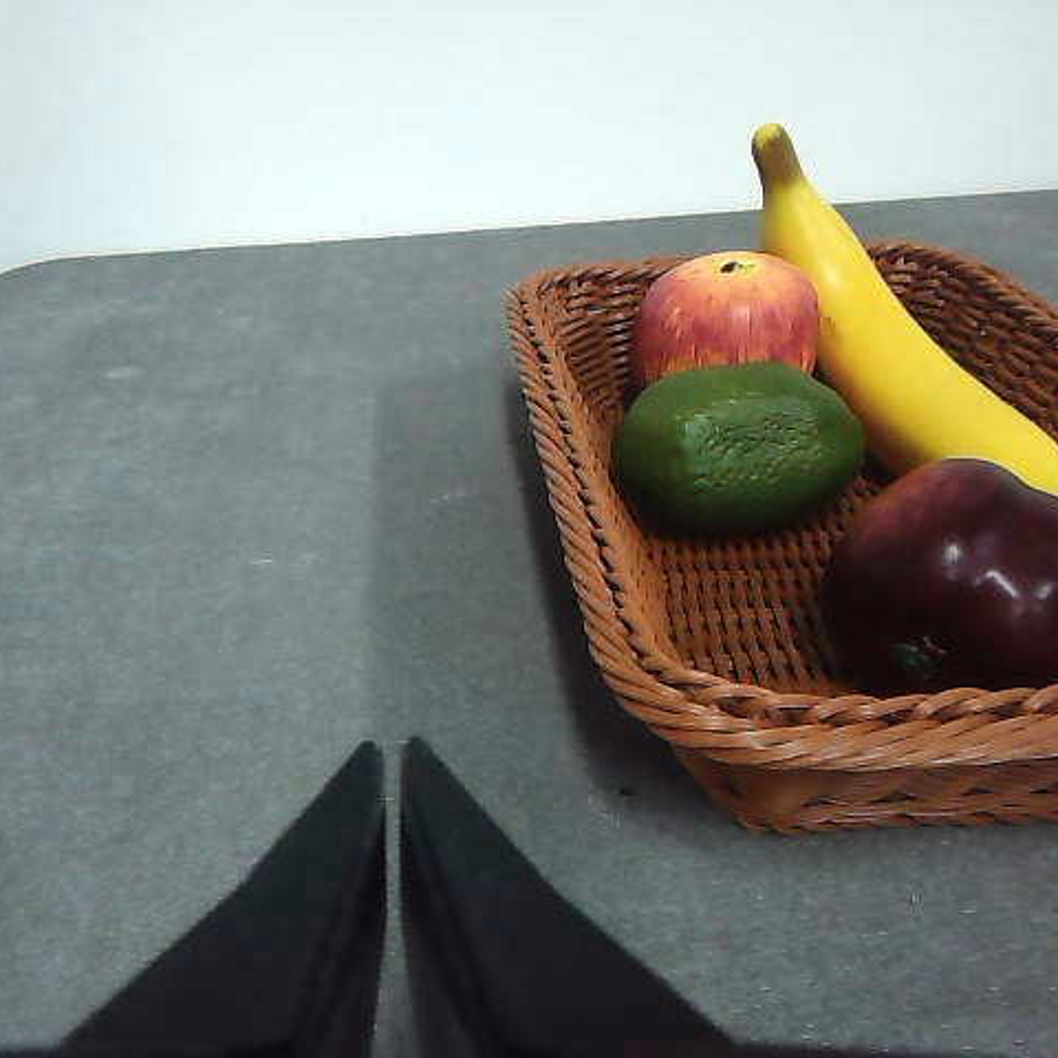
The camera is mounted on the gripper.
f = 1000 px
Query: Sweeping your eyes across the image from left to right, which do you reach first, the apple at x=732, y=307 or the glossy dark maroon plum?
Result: The apple.
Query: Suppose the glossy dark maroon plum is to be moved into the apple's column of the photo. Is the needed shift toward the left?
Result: Yes.
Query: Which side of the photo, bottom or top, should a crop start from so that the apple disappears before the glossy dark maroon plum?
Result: Top.
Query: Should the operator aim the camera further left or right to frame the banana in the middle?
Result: Right.
